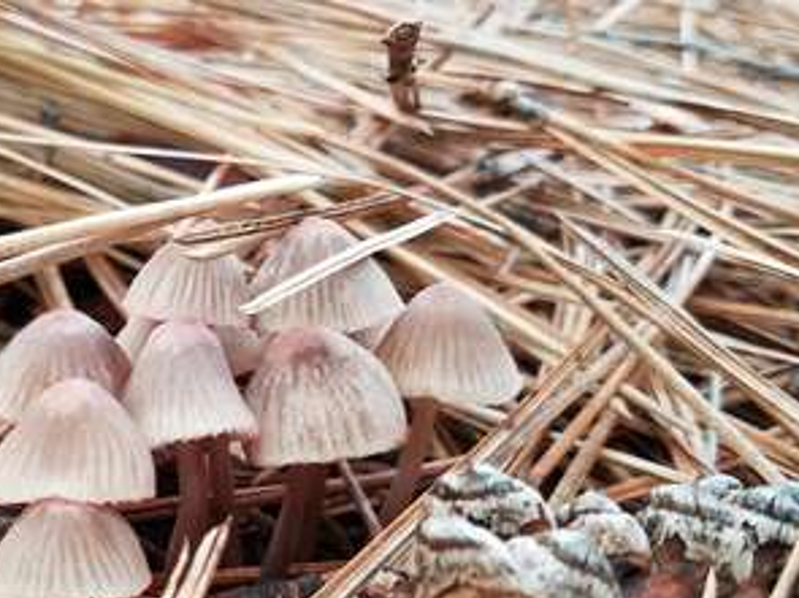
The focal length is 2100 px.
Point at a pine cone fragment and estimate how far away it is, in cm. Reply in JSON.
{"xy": [724, 550], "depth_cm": 19.0}
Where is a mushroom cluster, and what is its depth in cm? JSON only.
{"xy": [180, 418], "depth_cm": 20.8}
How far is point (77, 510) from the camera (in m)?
0.204
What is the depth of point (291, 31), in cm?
31.3
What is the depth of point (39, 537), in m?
0.203
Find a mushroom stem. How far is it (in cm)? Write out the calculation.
Position in the image: (190, 499)
Opposite edges: (171, 566), (196, 442)
Size in the image = √((196 − 171)² + (566 − 442)²) = 126 px
Actual size ≈ 1.3 cm
Depth = focal length × actual size ÷ size in the image = 2100 × 1.3 ÷ 126 = 21.7 cm
